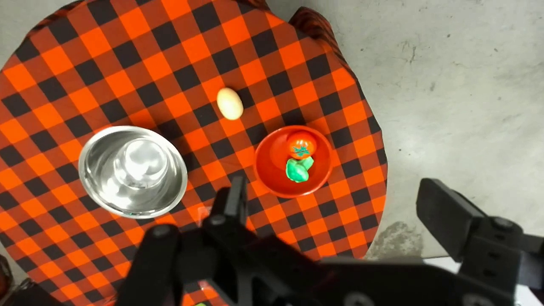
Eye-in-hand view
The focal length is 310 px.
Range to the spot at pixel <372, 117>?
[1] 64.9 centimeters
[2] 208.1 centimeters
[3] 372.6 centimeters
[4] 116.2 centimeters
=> 1
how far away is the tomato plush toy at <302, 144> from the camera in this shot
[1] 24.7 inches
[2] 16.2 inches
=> 1
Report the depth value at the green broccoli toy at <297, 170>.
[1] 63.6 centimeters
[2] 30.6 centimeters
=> 1
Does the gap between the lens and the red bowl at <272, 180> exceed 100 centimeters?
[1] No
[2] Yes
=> 1
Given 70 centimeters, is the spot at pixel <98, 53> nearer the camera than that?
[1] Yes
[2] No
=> 1
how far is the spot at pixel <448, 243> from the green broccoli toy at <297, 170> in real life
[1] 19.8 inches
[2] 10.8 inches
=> 1
